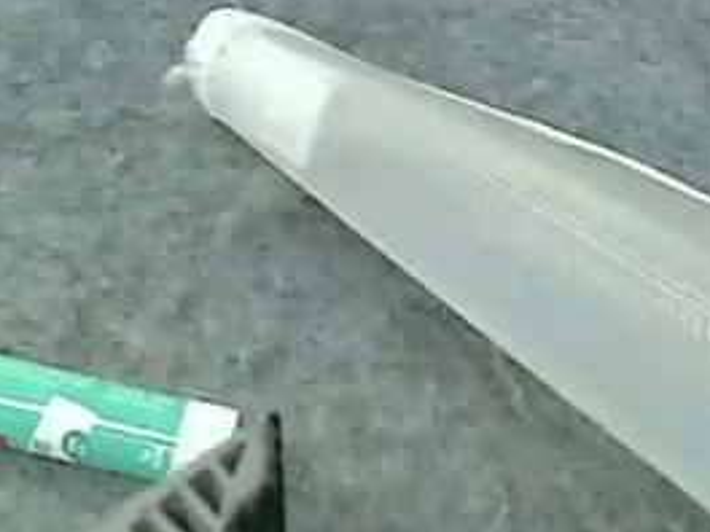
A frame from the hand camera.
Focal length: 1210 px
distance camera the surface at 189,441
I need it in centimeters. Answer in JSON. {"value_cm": 28}
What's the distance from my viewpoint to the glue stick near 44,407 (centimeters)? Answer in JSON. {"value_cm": 28}
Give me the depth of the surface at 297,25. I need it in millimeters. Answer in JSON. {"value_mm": 393}
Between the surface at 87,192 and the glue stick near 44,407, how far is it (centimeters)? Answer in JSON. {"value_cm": 8}
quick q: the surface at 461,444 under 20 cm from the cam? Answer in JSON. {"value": false}
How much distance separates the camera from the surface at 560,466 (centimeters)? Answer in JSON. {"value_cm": 31}
